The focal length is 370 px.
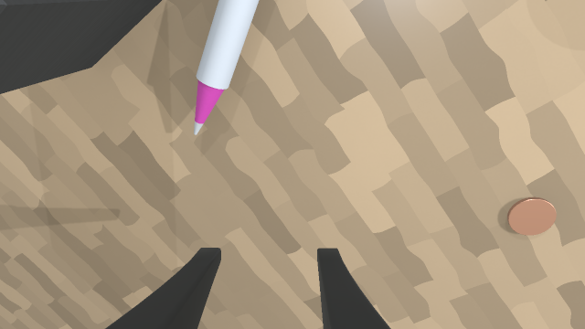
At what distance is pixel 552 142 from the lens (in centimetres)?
14.5

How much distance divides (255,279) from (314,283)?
3.2 cm

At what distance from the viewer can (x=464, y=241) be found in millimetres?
171

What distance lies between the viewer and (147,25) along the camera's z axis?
0.154 metres

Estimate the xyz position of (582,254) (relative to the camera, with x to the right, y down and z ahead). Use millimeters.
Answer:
(126, 39, 163)

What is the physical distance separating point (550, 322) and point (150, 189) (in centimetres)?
20.7

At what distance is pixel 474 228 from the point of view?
0.167 meters

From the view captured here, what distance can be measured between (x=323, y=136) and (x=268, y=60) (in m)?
0.039

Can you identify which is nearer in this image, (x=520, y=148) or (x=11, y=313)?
(x=520, y=148)

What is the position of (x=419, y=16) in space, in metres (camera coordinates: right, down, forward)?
(0.046, -0.053, 0.135)

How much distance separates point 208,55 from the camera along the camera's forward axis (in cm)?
14.2

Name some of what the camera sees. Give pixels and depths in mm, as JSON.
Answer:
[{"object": "coin", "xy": [531, 216], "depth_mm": 158}]

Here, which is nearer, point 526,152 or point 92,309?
point 526,152

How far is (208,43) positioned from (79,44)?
44 mm

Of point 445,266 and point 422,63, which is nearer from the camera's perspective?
point 422,63

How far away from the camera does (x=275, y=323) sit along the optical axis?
8.44 inches

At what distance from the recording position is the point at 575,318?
17.7 cm

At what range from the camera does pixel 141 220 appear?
20.0 cm
